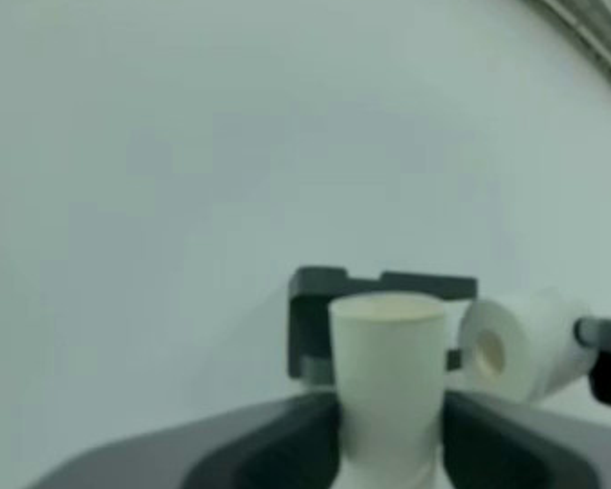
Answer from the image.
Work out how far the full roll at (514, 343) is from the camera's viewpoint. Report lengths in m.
0.158 meters
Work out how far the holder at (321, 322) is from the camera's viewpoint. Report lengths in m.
0.274 meters
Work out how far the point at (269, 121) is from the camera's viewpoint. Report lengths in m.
0.327 meters
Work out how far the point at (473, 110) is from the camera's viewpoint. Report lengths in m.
0.406 meters
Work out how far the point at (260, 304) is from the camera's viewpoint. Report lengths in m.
0.275 meters
